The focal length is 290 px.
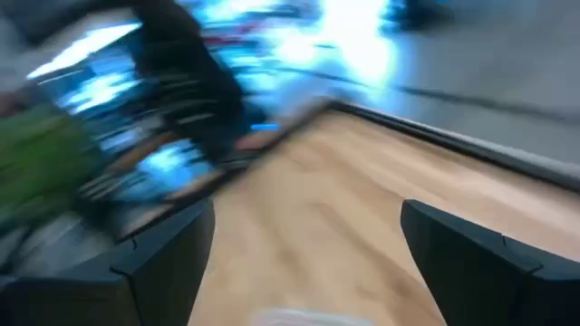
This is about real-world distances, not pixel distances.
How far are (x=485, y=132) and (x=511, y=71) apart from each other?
2.220 feet

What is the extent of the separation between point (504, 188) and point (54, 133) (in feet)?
2.465

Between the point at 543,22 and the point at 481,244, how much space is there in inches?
122.42

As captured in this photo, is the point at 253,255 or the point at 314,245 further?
the point at 253,255

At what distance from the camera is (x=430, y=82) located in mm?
2391

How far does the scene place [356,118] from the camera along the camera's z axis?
2.464ft

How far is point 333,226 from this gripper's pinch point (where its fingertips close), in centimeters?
41.5

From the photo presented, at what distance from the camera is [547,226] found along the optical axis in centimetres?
34.7

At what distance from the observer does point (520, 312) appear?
0.202 feet

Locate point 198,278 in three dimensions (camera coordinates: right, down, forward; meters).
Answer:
(-0.028, 0.036, 0.091)

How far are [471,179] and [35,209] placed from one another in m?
0.741

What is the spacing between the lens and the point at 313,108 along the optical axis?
0.885 m

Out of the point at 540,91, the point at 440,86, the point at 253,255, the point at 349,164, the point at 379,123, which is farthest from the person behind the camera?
the point at 440,86

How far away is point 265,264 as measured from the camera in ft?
1.699

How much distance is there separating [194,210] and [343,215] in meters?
0.450

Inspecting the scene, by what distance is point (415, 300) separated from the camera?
1.167 ft

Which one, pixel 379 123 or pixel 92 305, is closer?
pixel 92 305

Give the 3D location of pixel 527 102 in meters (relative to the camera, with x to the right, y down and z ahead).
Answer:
(1.404, -0.359, 1.718)

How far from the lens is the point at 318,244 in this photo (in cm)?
49.5

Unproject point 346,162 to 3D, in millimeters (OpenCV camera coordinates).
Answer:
(122, -2, 631)

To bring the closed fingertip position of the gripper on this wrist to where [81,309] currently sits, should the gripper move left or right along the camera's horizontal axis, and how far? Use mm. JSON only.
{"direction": "left", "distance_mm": 42}

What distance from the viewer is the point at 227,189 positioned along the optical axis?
790mm

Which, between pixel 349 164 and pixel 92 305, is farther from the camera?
pixel 349 164

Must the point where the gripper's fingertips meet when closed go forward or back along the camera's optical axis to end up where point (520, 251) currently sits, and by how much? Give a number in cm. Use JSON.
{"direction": "back", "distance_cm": 4.1}

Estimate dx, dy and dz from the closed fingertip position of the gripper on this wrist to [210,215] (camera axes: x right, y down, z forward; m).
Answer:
(-0.037, -0.001, -0.010)

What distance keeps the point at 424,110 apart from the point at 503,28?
1136 mm

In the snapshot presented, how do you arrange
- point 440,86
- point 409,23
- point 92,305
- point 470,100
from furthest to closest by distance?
1. point 409,23
2. point 440,86
3. point 470,100
4. point 92,305
